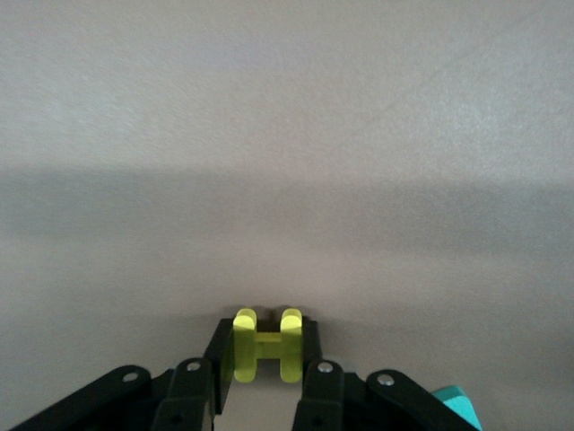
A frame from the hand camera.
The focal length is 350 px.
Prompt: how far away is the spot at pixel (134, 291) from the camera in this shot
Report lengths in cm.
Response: 15.9 centimetres

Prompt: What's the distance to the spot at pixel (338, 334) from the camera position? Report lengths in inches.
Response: 6.3 inches

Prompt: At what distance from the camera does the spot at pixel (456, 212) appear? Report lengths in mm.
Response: 149 millimetres

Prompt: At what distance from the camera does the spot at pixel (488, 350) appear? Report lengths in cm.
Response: 15.9 centimetres

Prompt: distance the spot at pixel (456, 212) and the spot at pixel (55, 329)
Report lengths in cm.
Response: 19.2 centimetres

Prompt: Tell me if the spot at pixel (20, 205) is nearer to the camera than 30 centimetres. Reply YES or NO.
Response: YES

